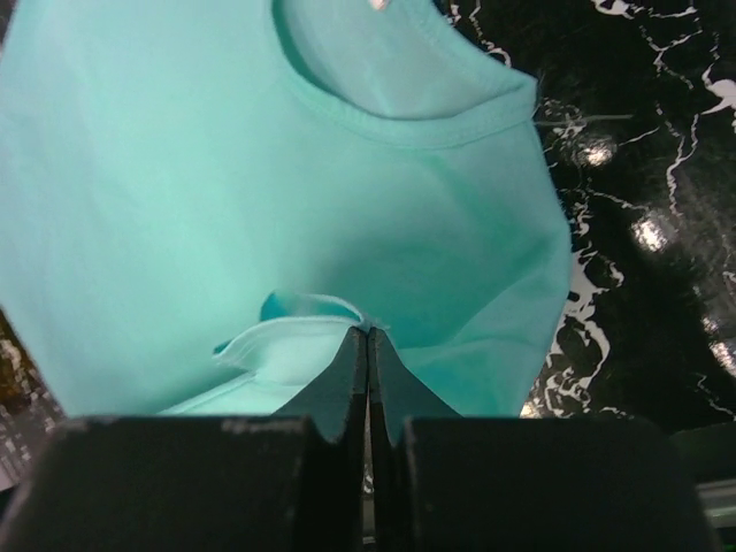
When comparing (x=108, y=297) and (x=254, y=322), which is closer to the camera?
(x=254, y=322)

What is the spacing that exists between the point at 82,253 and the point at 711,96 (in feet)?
1.59

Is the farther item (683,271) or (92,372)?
(92,372)

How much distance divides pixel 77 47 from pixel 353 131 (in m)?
0.26

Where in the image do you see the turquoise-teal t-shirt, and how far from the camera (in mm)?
(173, 184), 341 mm

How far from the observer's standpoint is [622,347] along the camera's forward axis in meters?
0.22

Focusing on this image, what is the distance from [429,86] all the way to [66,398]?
543 millimetres

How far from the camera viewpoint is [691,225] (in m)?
0.20

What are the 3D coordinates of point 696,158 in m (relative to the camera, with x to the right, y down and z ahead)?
(0.137, -0.052, 0.188)

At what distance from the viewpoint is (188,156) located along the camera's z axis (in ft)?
1.07

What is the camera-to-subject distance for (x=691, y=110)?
18.5cm

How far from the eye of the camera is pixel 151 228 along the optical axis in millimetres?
367

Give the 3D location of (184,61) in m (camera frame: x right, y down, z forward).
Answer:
(-0.128, -0.149, 0.304)

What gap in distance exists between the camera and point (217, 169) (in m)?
0.32

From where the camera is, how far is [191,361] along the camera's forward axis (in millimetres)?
388

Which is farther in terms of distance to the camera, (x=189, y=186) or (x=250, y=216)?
(x=189, y=186)

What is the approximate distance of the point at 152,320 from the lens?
40.0cm

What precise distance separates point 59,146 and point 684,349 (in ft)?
1.60
